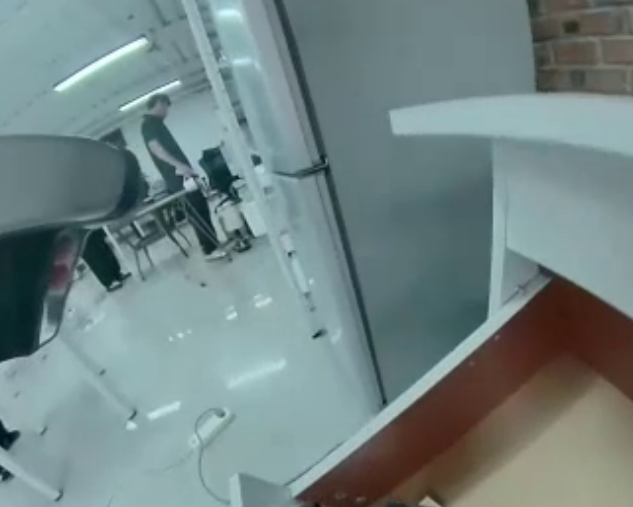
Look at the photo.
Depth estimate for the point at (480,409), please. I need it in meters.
0.206 meters
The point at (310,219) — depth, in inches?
21.3 inches
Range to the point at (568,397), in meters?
0.182 meters
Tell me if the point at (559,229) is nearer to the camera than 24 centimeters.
Yep
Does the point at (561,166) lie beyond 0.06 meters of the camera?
Yep
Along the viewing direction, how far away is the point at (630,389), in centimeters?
15.0 centimeters
